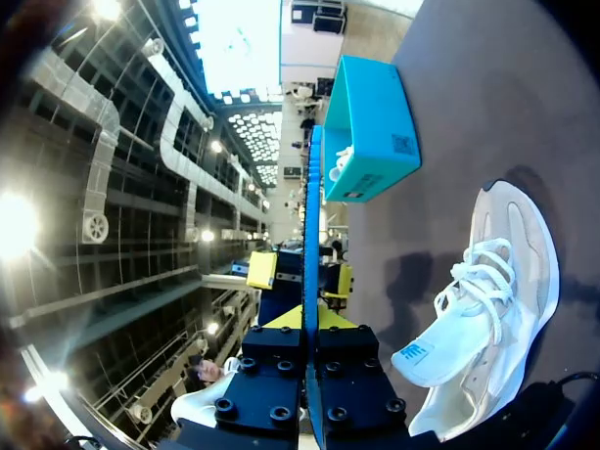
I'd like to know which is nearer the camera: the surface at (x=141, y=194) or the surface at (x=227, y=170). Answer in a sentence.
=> The surface at (x=141, y=194) sits closer.
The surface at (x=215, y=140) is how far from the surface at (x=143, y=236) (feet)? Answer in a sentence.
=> It's about 12.9 ft.
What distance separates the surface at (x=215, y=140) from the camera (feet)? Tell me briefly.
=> 20.1 ft from the camera.
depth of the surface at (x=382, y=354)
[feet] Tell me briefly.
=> 1.5 ft from the camera.
